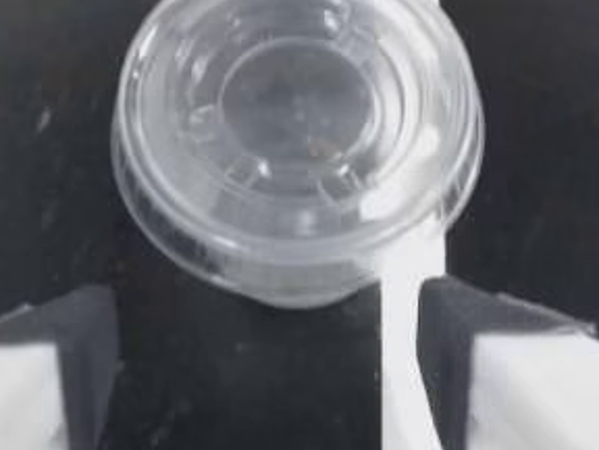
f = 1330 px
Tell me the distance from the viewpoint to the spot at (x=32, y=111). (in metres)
I'd say 0.189 m.

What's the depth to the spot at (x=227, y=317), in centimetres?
It's about 17.6 cm away.

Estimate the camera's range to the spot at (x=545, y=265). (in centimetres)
The depth is 17.9 cm.

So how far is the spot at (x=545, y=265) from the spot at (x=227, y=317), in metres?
Straight line: 0.043 m.

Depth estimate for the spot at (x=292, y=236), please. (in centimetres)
15.5 cm from the camera.

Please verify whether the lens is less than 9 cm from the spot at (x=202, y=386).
no

